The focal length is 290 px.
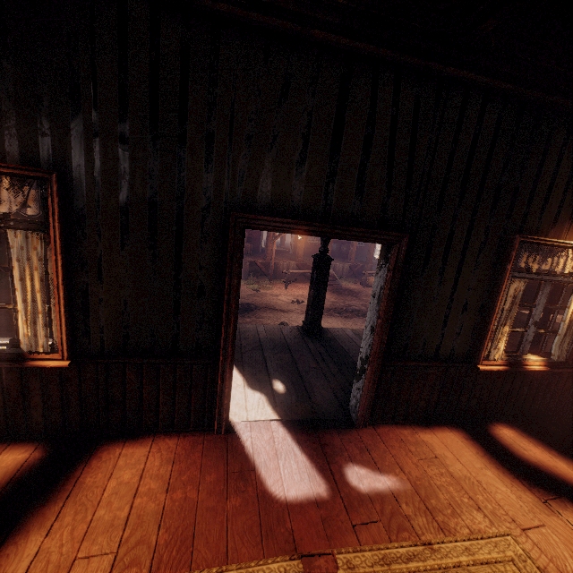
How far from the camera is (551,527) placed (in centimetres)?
250

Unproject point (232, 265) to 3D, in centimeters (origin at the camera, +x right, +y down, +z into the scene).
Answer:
(-50, -19, 264)

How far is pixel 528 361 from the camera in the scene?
147 inches

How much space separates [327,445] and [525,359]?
284cm

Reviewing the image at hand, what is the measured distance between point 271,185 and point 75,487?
3.02 meters

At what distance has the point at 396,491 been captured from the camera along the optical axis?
2.67m

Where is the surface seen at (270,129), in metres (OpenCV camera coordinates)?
(-0.14, -1.37, 2.49)

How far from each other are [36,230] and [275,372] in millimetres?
3294

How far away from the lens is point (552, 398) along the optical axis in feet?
13.3

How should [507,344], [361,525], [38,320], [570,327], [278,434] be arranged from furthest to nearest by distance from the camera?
[507,344]
[570,327]
[278,434]
[38,320]
[361,525]

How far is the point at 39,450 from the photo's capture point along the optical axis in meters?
2.62

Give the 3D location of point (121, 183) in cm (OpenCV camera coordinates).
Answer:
(-137, -86, 238)

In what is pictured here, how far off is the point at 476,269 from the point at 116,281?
377cm

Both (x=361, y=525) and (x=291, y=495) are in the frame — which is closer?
(x=361, y=525)

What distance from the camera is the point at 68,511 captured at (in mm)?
2154

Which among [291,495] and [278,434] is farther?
[278,434]

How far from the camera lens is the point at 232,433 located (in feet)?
10.2

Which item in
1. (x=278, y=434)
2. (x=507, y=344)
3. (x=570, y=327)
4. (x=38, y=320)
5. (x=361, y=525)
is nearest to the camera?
(x=361, y=525)

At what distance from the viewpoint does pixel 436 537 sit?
7.55ft

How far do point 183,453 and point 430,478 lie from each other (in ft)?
8.02

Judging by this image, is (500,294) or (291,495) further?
(500,294)

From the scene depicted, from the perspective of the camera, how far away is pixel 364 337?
3.42 metres

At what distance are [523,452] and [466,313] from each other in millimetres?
1751
